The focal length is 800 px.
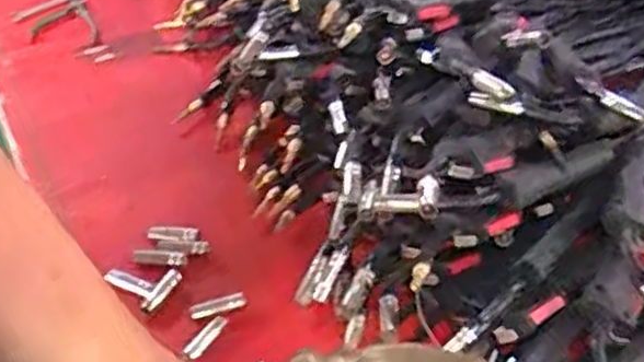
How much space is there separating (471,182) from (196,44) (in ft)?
1.75

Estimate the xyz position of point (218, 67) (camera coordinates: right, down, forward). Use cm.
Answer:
(-13.5, -14.9, 106.3)

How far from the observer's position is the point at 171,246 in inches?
33.43

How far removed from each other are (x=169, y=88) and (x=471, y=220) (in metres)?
0.52

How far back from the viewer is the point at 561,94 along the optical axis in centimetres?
83.5

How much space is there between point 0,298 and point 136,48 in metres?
0.76

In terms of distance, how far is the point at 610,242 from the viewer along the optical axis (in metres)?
0.69

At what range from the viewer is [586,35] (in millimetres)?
1029

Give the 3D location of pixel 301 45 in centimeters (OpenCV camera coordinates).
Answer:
(-2.3, -15.4, 91.9)

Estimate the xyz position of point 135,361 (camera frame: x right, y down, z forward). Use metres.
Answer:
(-0.095, 0.092, 0.413)

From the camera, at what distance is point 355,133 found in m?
0.82

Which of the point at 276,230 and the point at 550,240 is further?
the point at 276,230

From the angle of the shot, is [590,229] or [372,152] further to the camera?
[372,152]

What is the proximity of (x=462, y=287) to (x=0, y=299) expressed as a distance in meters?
0.43

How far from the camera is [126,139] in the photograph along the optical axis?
1.10m

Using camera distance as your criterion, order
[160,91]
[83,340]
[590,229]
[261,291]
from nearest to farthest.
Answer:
1. [83,340]
2. [590,229]
3. [261,291]
4. [160,91]

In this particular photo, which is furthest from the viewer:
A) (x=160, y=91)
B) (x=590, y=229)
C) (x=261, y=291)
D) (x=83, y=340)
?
(x=160, y=91)

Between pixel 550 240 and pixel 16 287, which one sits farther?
pixel 550 240

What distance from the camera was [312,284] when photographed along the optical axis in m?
0.78

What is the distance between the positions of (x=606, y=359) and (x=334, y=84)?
0.41 m

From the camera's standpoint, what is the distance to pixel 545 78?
33.91 inches

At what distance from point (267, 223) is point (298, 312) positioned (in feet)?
0.37

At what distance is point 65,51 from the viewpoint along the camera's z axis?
1.14 meters
